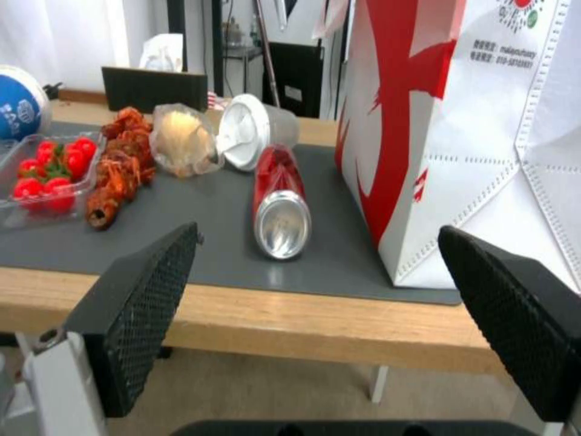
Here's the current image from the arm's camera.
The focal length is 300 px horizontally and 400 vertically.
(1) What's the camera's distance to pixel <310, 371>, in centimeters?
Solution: 115.4 cm
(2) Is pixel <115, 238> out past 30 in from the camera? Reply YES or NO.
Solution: NO
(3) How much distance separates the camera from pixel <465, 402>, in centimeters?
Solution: 111.0 cm
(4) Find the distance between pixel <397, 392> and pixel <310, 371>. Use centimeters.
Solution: 33.7 cm
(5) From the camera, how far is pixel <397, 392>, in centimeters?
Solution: 112.1 cm
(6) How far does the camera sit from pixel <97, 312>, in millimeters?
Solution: 74 mm
